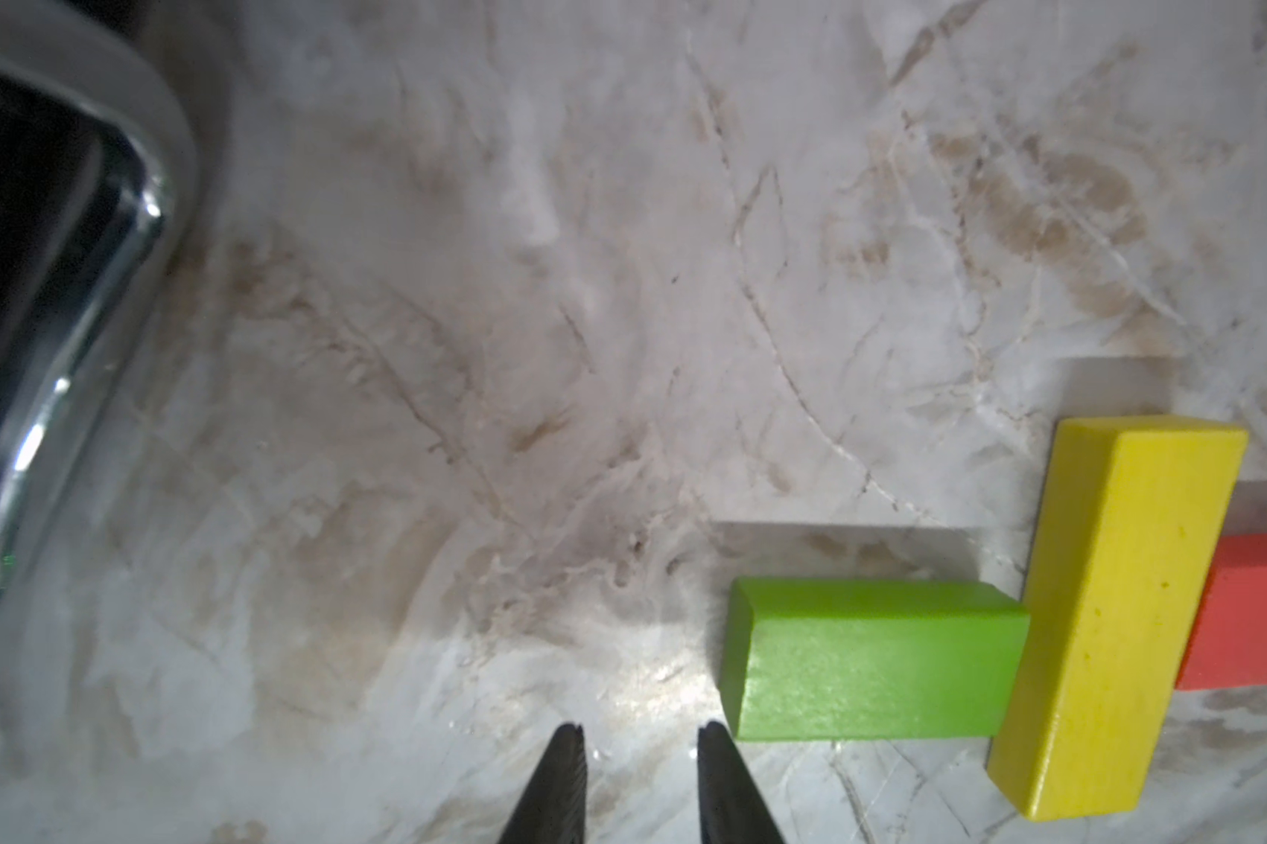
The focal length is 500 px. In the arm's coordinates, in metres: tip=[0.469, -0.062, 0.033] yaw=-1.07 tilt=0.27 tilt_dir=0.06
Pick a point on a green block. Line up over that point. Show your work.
Green block: at (875, 658)
Spot straight below the gripper: (634, 680)
Gap right in the picture ~ 0.047 m
Gap up in the picture ~ 0.012 m
Picture right, in the arm's axes = (cos(yaw), sin(yaw)) = (cos(-1.07), sin(-1.07)) = (0.480, -0.877)
Picture up, in the arm's axes = (-sin(yaw), cos(yaw)) = (0.877, 0.480)
Move = gap right * picture right + gap up * picture up = 0.047 * (0.480, -0.877) + 0.012 * (0.877, 0.480) = (0.033, -0.035) m
New position = tip + move = (0.469, -0.062) + (0.033, -0.035) = (0.502, -0.097) m
Distance to move = sqrt(0.033**2 + (-0.035)**2) = 0.048 m
Lined up already (within 0.02 m)? 0.048 >= 0.02, so no
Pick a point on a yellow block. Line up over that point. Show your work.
Yellow block: at (1113, 558)
Spot straight below the gripper: (634, 680)
Gap right in the picture ~ 0.097 m
Gap up in the picture ~ 0.029 m
Picture right, in the arm's axes = (cos(yaw), sin(yaw)) = (cos(-1.07), sin(-1.07)) = (0.480, -0.877)
Picture up, in the arm's axes = (-sin(yaw), cos(yaw)) = (0.877, 0.480)
Move = gap right * picture right + gap up * picture up = 0.097 * (0.480, -0.877) + 0.029 * (0.877, 0.480) = (0.072, -0.071) m
New position = tip + move = (0.469, -0.062) + (0.072, -0.071) = (0.541, -0.133) m
Distance to move = sqrt(0.072**2 + (-0.071)**2) = 0.101 m
Lined up already (within 0.02 m)? 0.101 >= 0.02, so no
